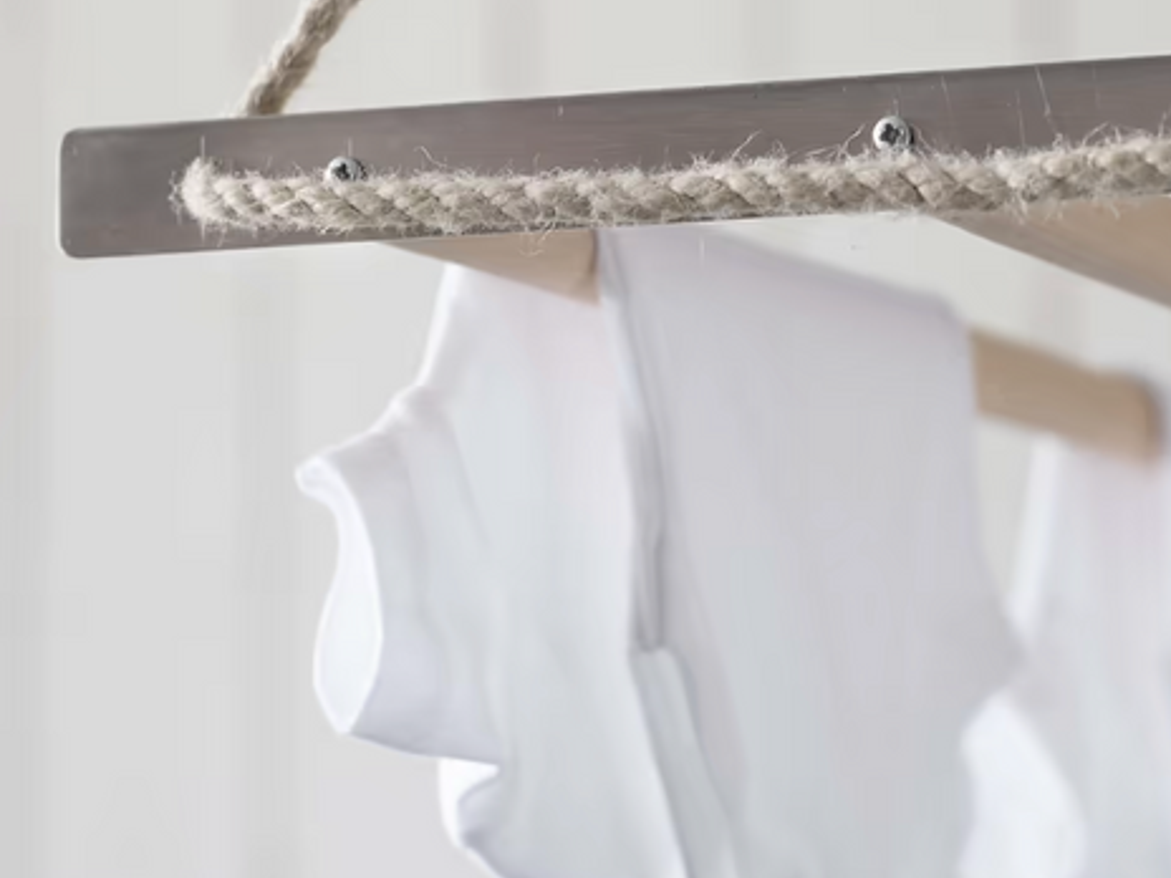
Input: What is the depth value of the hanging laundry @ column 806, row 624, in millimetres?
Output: 781 mm
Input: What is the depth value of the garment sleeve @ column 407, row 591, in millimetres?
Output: 710 mm
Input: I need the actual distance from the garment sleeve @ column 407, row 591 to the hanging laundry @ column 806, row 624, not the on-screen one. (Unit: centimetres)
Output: 11 cm
